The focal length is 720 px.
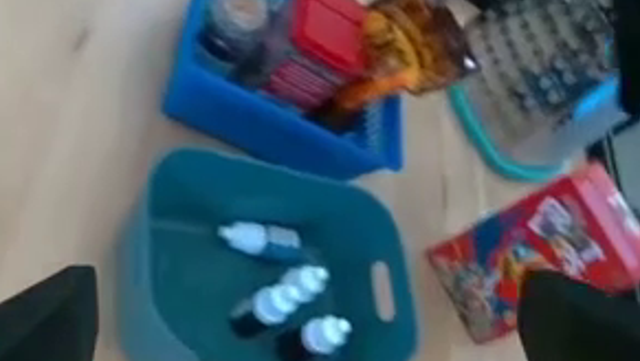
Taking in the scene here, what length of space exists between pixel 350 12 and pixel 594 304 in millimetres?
365

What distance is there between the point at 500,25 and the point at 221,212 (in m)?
0.331

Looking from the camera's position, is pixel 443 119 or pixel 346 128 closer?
pixel 346 128

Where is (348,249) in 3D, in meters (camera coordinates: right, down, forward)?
(0.016, 0.040, 0.424)

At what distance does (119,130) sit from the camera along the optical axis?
1.305ft

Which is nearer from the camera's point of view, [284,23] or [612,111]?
[284,23]

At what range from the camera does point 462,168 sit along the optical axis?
0.586m

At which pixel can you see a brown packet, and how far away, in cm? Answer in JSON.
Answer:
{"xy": [414, 36], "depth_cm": 44.9}

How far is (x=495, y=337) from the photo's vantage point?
0.484 meters

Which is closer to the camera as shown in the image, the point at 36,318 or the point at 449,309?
the point at 36,318

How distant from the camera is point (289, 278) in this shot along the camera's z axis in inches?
14.93

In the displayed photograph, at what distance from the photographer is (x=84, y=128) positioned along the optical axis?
38.3 centimetres

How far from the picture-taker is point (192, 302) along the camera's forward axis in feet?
1.218

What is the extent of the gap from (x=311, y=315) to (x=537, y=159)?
0.971 feet

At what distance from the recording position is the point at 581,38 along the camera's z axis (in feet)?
1.828

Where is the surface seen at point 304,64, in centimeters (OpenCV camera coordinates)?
(-1.0, -6.6, 41.2)

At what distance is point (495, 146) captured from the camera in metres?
0.609

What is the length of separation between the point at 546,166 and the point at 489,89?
85 mm

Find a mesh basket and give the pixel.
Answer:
(542, 64)
